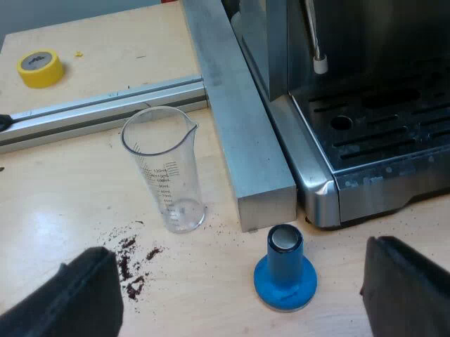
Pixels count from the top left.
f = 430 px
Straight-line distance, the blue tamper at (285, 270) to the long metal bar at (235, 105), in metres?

Around 0.187 metres.

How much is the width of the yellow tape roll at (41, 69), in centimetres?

Around 5.5 centimetres.

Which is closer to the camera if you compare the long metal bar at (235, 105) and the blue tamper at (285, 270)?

The blue tamper.

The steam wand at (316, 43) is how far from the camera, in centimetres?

Around 37.9 centimetres.

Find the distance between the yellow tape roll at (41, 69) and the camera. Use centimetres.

Around 56.3 centimetres.

